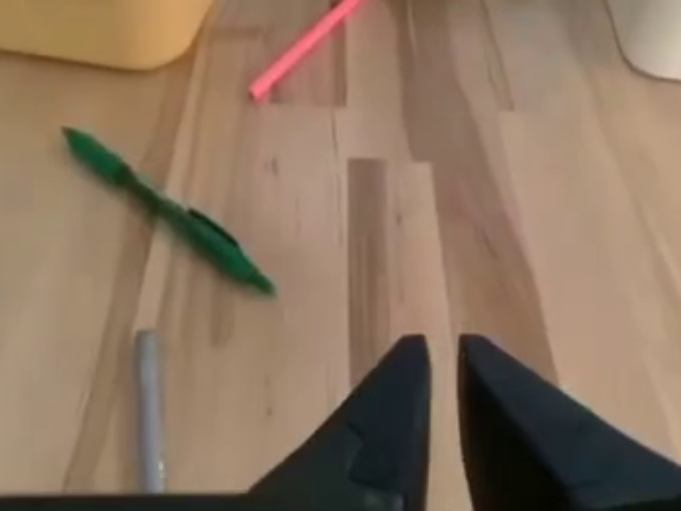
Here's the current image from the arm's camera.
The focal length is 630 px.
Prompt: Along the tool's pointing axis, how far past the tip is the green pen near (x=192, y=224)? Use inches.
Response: 7

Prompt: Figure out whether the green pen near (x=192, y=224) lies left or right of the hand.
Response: left

